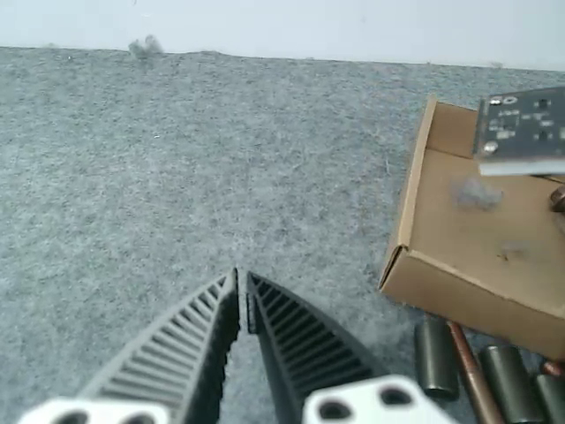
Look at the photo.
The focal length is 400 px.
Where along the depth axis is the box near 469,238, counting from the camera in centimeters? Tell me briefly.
Estimated at 24.1 cm.
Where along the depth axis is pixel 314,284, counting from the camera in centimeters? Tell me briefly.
Estimated at 22.0 cm.
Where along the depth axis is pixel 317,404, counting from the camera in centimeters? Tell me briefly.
Estimated at 7.3 cm.
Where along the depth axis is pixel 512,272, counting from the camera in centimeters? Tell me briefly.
Estimated at 22.6 cm.
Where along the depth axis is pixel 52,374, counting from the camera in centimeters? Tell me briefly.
Estimated at 18.3 cm.
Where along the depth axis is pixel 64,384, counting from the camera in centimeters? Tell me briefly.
Estimated at 17.9 cm.
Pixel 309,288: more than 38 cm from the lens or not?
no
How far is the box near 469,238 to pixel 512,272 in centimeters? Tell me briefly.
2.9 cm or so.
